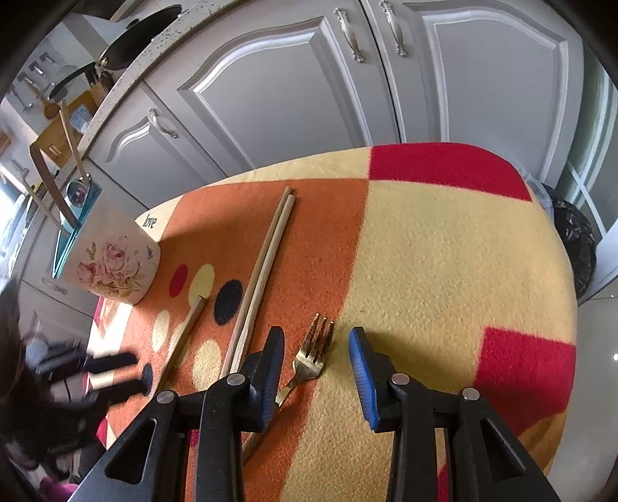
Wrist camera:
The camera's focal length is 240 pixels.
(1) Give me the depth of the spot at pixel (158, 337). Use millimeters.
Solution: That's 191 mm.
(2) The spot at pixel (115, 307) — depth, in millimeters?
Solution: The spot at pixel (115, 307) sits about 260 mm away.
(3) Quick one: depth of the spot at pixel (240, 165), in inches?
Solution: I'd say 20.9 in.
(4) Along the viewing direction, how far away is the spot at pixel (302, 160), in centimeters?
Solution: 21.2 cm from the camera.
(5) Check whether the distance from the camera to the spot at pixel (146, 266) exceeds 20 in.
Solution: no
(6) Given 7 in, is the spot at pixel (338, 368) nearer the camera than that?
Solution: yes
